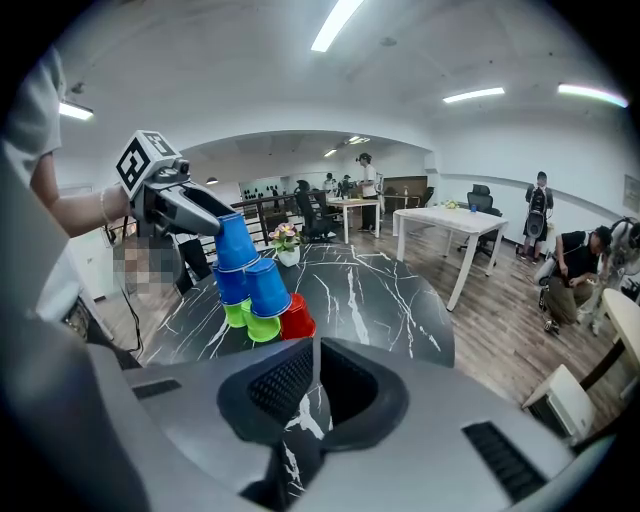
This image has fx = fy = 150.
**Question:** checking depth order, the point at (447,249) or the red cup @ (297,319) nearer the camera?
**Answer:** The red cup @ (297,319) is the nearer one.

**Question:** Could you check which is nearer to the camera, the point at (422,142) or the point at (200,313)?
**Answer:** The point at (200,313) is in front.

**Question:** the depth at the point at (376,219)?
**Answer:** About 2.83 m from the camera.

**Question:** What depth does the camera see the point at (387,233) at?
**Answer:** Close to 3.17 m.

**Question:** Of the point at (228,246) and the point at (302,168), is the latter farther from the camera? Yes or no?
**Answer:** yes

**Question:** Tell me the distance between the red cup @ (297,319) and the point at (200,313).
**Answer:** Somewhere around 0.31 m.

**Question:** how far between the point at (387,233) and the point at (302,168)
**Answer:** Roughly 3.09 m in a straight line.

